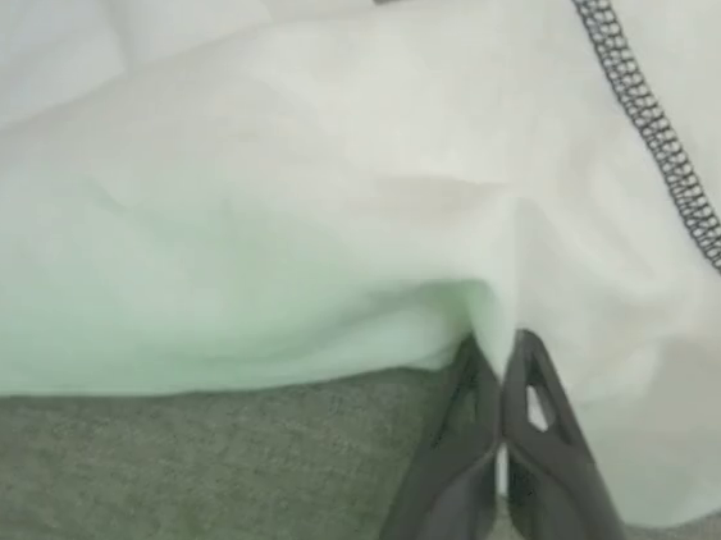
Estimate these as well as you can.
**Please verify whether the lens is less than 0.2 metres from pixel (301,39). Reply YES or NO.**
YES.

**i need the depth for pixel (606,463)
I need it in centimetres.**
10.0 centimetres.

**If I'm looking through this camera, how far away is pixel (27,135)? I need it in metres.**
0.097 metres.

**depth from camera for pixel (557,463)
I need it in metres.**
0.073 metres.

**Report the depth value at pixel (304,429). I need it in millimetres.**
100 millimetres.

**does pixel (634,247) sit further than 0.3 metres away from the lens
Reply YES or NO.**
NO.

